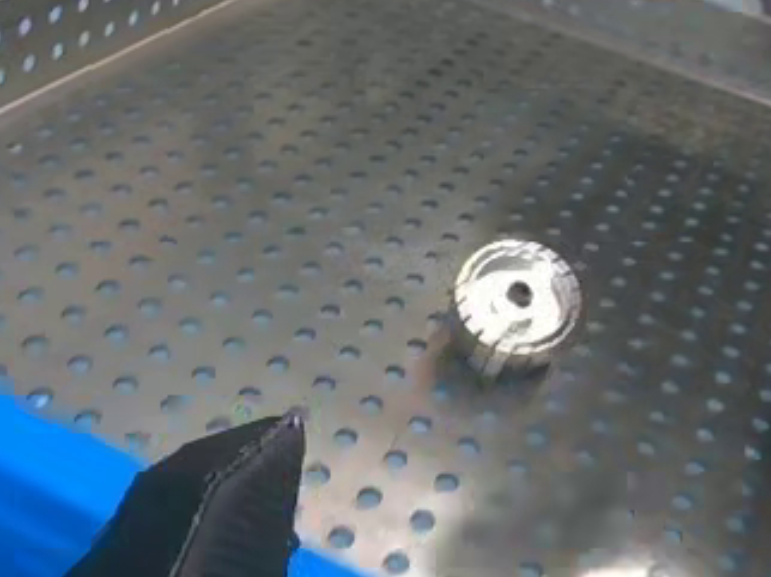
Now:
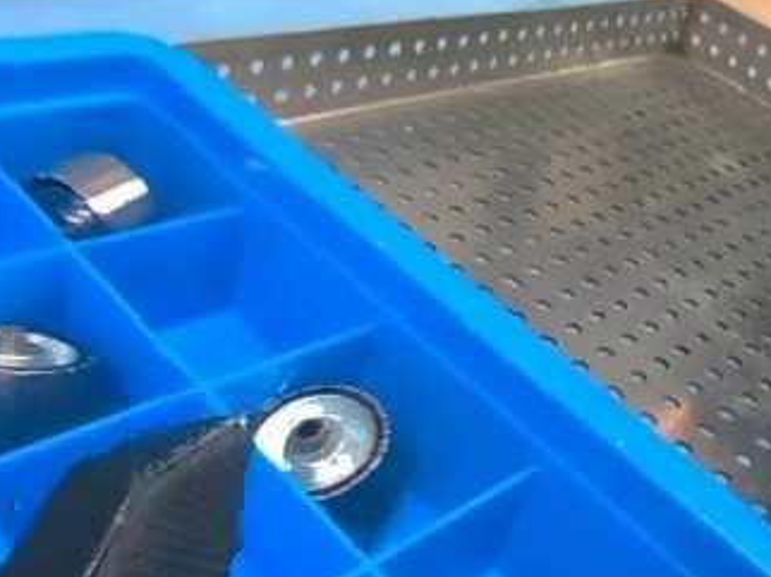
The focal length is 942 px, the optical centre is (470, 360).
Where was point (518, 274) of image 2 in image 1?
[195, 311]
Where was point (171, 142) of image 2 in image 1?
out of view
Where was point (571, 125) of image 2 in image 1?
[226, 82]
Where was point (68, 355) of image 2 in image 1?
out of view
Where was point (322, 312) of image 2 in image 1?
out of view
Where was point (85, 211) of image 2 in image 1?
out of view
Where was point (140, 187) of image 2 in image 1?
out of view
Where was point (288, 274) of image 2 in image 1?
out of view
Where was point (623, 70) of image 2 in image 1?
out of view
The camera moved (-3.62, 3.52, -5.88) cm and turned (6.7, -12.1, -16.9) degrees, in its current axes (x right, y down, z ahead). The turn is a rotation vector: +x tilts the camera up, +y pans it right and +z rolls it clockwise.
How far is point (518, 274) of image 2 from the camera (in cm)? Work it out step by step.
In image 1: (195, 311)
Lens distortion: small
Without the rotation = (195, 311) rotated by (-6.7, 12.1, 16.9) degrees = (408, 374)
Shift in x = 408 - 518 = -110 px
Pixels from centre = 408 - 470 = -62 px
Depth = (focal length * move right - pixels from centre * move ahead) / shift = (942 * (-3.62) - (-62) * (-5.88)) / (-110) = (-3410.04 - 364.56) / (-110) = -3774.6 / (-110) = 34.3 cm
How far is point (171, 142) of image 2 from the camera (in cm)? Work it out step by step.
In image 1: out of view, so can't triangulate
Depth by eye: about 27.1 cm
